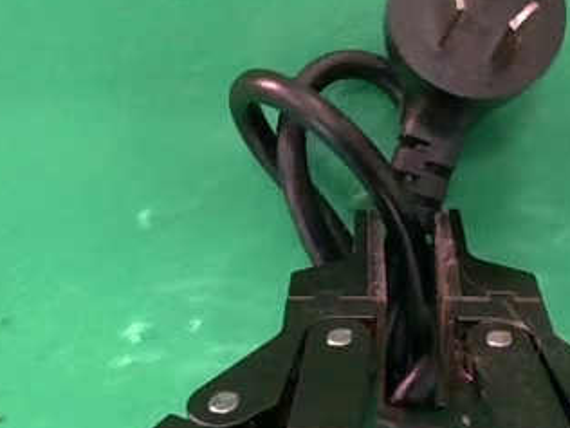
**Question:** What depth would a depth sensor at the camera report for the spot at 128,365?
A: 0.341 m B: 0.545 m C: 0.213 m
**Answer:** C

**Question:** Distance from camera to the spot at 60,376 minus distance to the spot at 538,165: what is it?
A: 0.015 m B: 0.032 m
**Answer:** B

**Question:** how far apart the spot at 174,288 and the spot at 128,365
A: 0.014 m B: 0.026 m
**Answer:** B

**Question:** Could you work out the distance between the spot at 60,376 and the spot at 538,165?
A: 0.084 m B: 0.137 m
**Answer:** B

